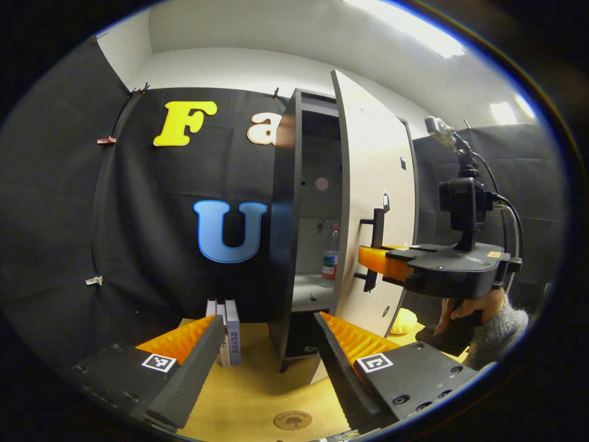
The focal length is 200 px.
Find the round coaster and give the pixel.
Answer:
[292,420]

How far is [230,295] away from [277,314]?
0.390 metres

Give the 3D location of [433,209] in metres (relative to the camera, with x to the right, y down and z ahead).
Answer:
(0.960, -0.095, 1.099)

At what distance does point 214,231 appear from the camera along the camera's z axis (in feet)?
2.547

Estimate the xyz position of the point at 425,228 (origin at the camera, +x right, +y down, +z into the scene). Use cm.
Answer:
(90.4, 5.4, 113.0)

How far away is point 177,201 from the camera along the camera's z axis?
0.713 metres

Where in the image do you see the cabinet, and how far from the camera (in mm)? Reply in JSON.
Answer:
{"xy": [306, 202], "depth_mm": 712}

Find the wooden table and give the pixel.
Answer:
[257,393]

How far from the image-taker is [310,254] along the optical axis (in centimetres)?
72.4

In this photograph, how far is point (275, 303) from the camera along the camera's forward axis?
1.791ft

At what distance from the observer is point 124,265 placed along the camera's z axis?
1.986ft

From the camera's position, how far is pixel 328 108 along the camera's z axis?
1.529 ft

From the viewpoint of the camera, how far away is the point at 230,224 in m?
0.801

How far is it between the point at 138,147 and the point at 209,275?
0.751 meters

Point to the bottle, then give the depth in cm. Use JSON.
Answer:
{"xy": [330, 253], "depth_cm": 61.6}

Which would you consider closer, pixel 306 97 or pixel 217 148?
pixel 306 97

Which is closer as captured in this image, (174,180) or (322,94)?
(322,94)

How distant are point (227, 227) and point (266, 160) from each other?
0.393 metres

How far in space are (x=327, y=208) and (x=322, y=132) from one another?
1.052 ft

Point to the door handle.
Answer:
[377, 228]

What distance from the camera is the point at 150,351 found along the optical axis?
6.5 centimetres

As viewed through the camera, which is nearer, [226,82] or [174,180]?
[174,180]
